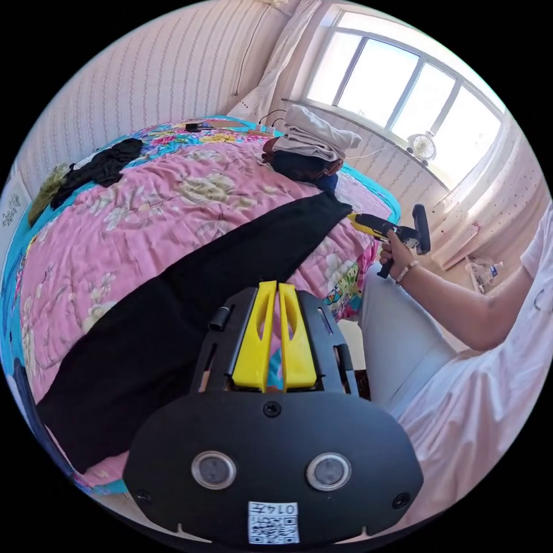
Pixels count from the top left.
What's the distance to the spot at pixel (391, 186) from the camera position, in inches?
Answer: 52.5 inches.
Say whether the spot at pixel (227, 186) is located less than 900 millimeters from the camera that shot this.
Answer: Yes.
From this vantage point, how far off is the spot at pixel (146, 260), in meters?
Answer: 0.293 meters.
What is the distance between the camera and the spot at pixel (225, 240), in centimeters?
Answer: 34.8 centimeters.
